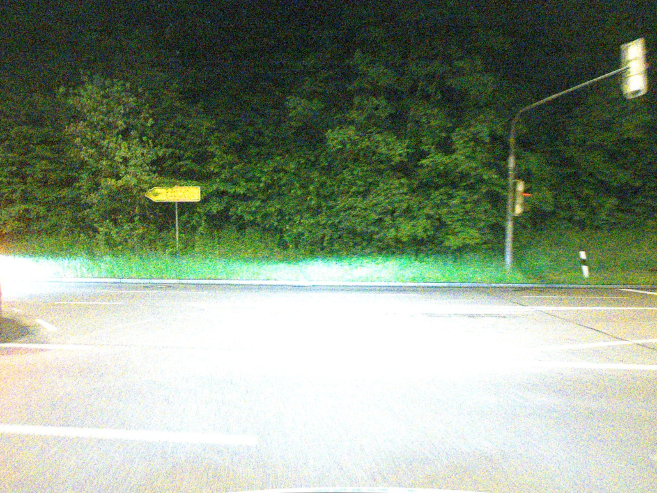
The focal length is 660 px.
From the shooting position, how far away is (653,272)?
24947 millimetres

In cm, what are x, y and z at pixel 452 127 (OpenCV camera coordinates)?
(484, -440, 2584)

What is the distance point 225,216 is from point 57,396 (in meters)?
20.1

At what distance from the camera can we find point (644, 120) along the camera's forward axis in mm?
25204

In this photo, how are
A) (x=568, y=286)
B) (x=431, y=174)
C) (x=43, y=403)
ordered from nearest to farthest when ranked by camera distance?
(x=43, y=403) < (x=568, y=286) < (x=431, y=174)

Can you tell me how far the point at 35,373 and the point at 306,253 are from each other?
690 inches

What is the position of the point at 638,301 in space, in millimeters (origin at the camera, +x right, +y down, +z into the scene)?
(8058, 1361, 17217)

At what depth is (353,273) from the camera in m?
22.4

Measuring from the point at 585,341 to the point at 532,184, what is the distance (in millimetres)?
16542

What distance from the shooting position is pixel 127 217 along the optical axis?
2539 centimetres

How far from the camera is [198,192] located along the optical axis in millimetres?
24006

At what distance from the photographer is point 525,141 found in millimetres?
28093

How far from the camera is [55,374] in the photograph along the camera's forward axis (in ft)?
24.8

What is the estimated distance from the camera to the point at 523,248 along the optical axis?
25.5m

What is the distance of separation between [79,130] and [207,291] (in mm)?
10666

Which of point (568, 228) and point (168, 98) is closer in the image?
point (168, 98)

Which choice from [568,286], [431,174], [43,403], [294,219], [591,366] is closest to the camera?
[43,403]

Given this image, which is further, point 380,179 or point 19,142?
point 19,142

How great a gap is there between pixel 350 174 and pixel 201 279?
633 cm

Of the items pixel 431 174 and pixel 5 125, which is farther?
pixel 5 125

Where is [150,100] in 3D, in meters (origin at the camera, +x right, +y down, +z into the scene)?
(-6.57, -5.14, 24.49)

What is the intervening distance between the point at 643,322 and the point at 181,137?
1742 centimetres

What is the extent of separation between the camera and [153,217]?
25.8 metres
